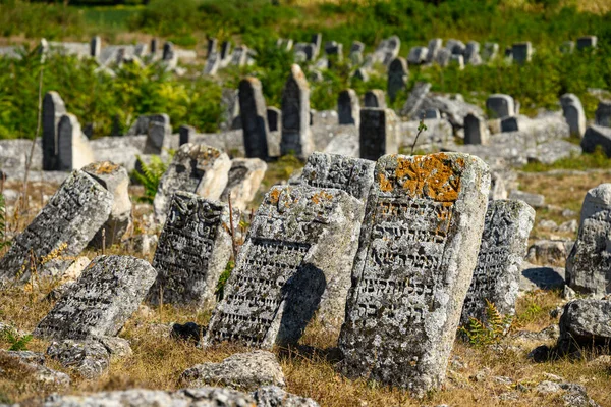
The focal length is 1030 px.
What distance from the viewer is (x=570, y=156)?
25.3 metres

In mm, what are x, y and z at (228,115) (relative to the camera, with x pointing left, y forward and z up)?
(2114, 28406, 2408)

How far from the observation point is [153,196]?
1755 cm

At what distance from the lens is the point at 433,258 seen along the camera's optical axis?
7703 millimetres

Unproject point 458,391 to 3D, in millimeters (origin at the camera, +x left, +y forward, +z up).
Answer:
(-1126, 7590, -1377)

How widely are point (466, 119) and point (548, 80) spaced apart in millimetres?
7916

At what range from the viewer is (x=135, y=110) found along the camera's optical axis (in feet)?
91.2

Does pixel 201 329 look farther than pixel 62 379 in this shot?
Yes

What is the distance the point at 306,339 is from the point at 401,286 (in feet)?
4.75

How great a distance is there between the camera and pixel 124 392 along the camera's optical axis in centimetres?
505

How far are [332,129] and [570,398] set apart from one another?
18308 millimetres

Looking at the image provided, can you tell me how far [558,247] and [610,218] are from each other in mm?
2638

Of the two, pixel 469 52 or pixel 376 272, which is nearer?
pixel 376 272

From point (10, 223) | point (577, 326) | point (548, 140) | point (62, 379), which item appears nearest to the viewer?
point (62, 379)

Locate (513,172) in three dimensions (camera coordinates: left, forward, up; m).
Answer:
(-4.40, 21.81, 0.65)

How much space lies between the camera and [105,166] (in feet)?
43.4

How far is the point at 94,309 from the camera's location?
9.07m

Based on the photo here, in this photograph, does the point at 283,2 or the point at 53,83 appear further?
the point at 283,2

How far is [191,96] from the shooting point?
3052cm

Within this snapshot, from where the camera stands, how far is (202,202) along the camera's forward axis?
1063cm

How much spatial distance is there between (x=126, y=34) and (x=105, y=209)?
4050 cm

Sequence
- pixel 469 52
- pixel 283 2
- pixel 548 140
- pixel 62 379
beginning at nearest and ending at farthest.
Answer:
pixel 62 379
pixel 548 140
pixel 469 52
pixel 283 2

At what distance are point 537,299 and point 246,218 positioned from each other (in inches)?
187
